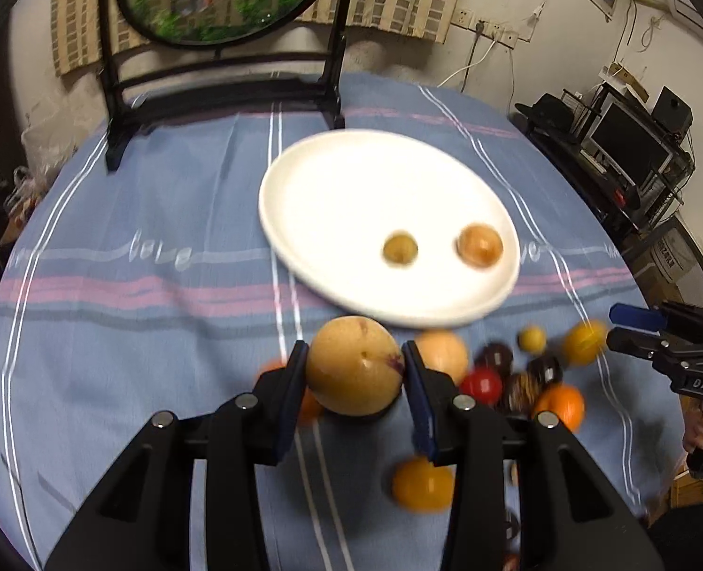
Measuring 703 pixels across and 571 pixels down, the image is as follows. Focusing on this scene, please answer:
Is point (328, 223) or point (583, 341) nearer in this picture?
point (583, 341)

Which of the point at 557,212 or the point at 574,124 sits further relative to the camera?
the point at 574,124

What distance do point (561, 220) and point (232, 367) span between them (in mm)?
449

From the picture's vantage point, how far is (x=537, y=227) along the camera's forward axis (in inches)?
12.49

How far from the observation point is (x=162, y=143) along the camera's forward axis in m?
0.306

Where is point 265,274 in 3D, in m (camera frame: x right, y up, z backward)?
(-0.071, 0.009, -0.231)

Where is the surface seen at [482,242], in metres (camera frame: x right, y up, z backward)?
(0.120, 0.039, -0.243)

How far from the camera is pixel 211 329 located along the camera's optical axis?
19.5cm

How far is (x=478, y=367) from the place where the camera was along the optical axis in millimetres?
199

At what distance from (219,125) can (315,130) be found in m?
0.146

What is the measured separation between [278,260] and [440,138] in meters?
0.322

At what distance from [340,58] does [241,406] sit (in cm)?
43.8

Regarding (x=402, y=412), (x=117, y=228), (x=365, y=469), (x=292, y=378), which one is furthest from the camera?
(x=117, y=228)

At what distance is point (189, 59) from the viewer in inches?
25.81

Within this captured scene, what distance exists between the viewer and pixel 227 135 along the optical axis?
0.330m

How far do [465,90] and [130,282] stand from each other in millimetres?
1323

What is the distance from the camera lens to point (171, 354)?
0.573ft

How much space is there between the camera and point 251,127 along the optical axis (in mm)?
351

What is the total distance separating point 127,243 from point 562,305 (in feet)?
1.486

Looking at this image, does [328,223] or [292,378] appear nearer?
[292,378]

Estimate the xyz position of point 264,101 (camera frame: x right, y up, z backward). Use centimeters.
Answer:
(-13.3, 27.5, -35.7)

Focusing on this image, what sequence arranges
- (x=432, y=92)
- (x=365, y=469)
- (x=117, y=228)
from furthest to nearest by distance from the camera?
(x=432, y=92) → (x=117, y=228) → (x=365, y=469)

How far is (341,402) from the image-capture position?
0.102m
